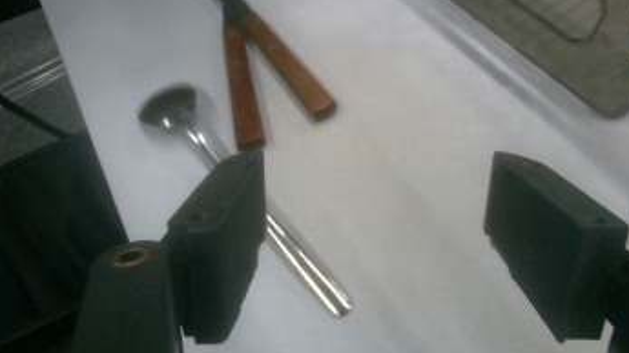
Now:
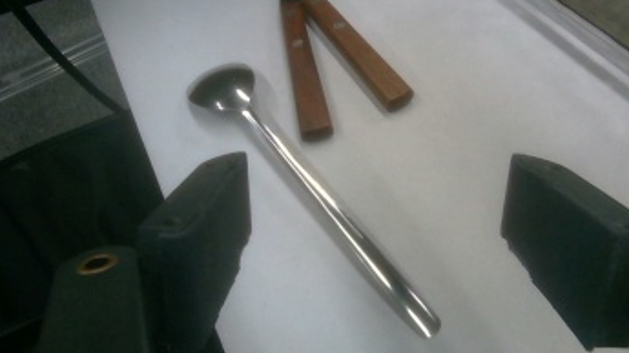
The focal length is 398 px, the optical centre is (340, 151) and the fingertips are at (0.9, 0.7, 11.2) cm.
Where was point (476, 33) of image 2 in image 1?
[397, 46]
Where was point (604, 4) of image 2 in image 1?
[507, 18]
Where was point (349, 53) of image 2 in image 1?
[281, 70]
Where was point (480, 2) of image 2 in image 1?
[403, 18]
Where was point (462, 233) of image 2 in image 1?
[374, 227]
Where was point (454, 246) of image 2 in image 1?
[367, 238]
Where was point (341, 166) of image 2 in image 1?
[272, 173]
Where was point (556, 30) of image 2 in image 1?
[468, 41]
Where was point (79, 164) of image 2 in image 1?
[47, 179]
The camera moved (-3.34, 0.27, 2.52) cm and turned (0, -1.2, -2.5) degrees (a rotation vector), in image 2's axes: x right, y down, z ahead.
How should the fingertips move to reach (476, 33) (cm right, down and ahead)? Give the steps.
In image 1: (397, 46)
Lens distortion: small
With the camera's turn undone = (397, 46) rotated by (0, 1.2, 2.5) degrees = (410, 48)
Disparity in x = 410 - 476 = -66 px
Pixels from centre = 410 - 340 = 70 px
Depth = (focal length * move right - pixels from centre * move ahead) / disparity = (398 * (-3.34) - 70 * 2.52) / (-66) = (-1329.32 - 176.4) / (-66) = -1505.72 / (-66) = 22.8 cm
Right of the camera = (x - centre x) * depth / focal length = (476 - 340) * 22.8 / 398 = 7.8 cm
Down from the camera = (y - centre y) * depth / focal length = (33 - 151) * 22.8 / 398 = -6.8 cm
Offset = (right, down, depth) - fingertips = (7.8, -6.8, 22.8) - (0.9, 0.7, 11.2) = (6.9, -7.5, 11.6) cm
Between the fingers? no
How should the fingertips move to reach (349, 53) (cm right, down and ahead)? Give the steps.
In image 1: (281, 70)
Lens distortion: small
With the camera's turn undone = (281, 70) rotated by (0, 1.2, 2.5) degrees = (293, 68)
Disparity in x = 293 - 349 = -56 px
Pixels from centre = 293 - 340 = -47 px
Depth = (focal length * move right - pixels from centre * move ahead) / disparity = (398 * (-3.34) - (-47) * 2.52) / (-56) = (-1329.32 - (-118.44)) / (-56) = -1210.88 / (-56) = 21.6 cm
Right of the camera = (x - centre x) * depth / focal length = (349 - 340) * 21.6 / 398 = 0.5 cm
Down from the camera = (y - centre y) * depth / focal length = (53 - 151) * 21.6 / 398 = -5.3 cm
Offset = (right, down, depth) - fingertips = (0.5, -5.3, 21.6) - (0.9, 0.7, 11.2) = (-0.4, -6.0, 10.4) cm
Between the fingers? no
